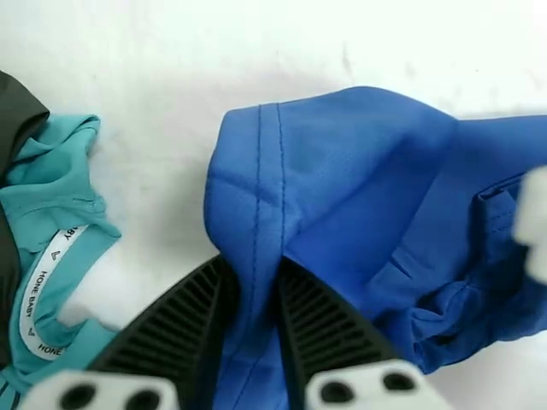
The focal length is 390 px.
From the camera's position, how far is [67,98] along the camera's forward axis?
20.3cm

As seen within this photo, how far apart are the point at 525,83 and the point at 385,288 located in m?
0.123

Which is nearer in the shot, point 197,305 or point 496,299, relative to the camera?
point 197,305

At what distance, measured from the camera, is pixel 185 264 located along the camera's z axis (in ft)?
0.707

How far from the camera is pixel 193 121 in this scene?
0.664 feet

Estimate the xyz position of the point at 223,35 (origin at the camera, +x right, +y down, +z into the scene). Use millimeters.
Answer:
(-25, -85, 194)

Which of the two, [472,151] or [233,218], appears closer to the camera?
[233,218]

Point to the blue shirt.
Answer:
(359,196)

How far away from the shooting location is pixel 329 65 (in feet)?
0.638

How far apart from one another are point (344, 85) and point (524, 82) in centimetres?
8.8

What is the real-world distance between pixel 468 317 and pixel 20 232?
23.0 centimetres

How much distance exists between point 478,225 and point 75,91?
0.708 feet

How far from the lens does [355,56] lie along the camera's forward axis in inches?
7.60

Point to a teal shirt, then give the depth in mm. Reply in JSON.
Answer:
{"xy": [47, 248], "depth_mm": 205}

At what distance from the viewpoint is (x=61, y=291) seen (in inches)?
8.52

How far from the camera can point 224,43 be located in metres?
0.195

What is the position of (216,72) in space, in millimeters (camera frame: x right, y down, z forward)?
(-29, -68, 198)

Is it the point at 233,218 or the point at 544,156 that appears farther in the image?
the point at 544,156

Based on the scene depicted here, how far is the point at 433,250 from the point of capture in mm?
196
